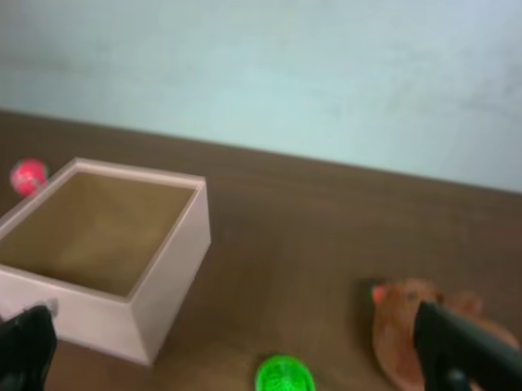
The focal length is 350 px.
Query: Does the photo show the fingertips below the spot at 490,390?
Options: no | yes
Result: no
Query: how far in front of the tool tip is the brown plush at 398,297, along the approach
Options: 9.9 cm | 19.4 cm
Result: 19.4 cm
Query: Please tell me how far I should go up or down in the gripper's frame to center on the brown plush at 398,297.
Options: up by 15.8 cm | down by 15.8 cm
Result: down by 15.8 cm
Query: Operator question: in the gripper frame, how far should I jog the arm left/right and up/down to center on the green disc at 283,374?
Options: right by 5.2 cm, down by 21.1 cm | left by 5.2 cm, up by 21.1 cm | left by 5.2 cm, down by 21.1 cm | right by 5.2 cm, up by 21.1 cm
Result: right by 5.2 cm, down by 21.1 cm
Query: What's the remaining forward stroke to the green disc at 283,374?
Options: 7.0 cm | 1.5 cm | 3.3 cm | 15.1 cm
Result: 15.1 cm
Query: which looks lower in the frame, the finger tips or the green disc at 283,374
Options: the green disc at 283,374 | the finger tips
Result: the green disc at 283,374
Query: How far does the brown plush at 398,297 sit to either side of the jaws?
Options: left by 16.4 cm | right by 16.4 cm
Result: right by 16.4 cm
